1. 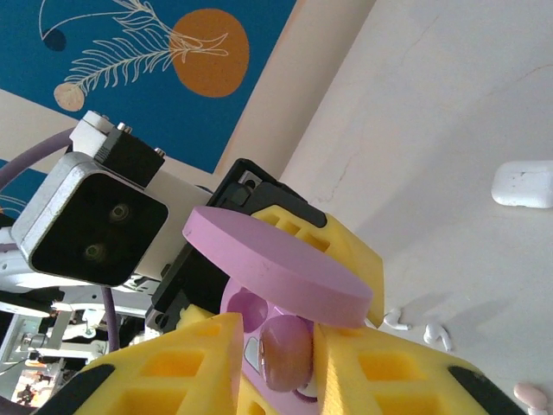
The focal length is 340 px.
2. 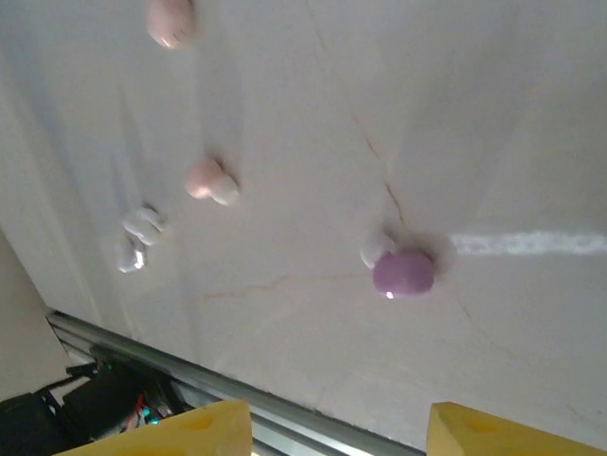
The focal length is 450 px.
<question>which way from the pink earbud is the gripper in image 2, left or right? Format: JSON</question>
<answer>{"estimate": "right"}</answer>
